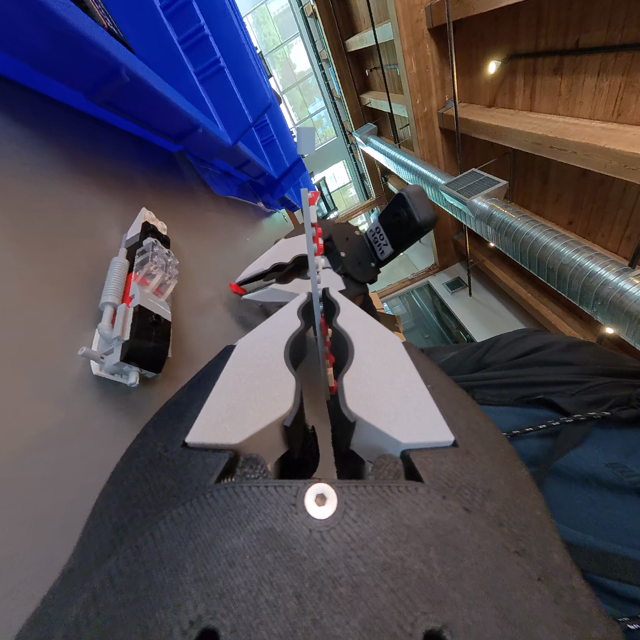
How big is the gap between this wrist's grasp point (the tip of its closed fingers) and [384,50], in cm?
666.2

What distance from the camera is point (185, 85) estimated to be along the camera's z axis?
23.1cm

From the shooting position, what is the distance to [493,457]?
61mm

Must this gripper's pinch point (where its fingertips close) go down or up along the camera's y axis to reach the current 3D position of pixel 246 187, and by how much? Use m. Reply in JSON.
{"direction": "up", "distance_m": 0.197}

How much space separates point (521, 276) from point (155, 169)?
518.0cm

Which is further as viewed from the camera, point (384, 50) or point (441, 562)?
point (384, 50)

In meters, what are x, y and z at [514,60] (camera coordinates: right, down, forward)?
(2.154, -2.879, 2.979)

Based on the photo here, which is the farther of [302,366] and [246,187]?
[246,187]

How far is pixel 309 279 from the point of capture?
25.0cm

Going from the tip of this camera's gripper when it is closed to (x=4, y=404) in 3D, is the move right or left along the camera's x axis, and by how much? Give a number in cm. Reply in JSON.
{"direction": "left", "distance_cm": 9.1}

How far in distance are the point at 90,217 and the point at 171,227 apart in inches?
2.57

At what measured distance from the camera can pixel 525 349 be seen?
1.216 feet

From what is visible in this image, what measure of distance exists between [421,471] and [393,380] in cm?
2.7

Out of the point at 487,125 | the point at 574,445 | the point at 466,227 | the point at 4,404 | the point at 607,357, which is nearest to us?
the point at 4,404

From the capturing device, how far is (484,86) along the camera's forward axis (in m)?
3.50

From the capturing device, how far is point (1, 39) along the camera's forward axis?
0.09 meters

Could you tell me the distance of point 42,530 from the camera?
7.4cm

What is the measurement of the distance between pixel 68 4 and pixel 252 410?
6.31 inches

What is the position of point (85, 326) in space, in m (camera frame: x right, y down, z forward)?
(-0.094, 0.003, 0.108)

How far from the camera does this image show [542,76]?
9.065 ft

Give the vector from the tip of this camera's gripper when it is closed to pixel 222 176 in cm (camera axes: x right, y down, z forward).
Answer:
(-12.5, -16.9, 19.3)

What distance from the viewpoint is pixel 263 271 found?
0.23 meters

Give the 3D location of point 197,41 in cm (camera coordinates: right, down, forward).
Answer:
(-10.2, -23.0, 22.2)

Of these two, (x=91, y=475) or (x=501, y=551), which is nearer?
(x=501, y=551)

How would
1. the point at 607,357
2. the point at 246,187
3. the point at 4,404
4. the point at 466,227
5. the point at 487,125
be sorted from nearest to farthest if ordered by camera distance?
the point at 4,404 → the point at 607,357 → the point at 246,187 → the point at 487,125 → the point at 466,227

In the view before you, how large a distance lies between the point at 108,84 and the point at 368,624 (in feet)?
0.67
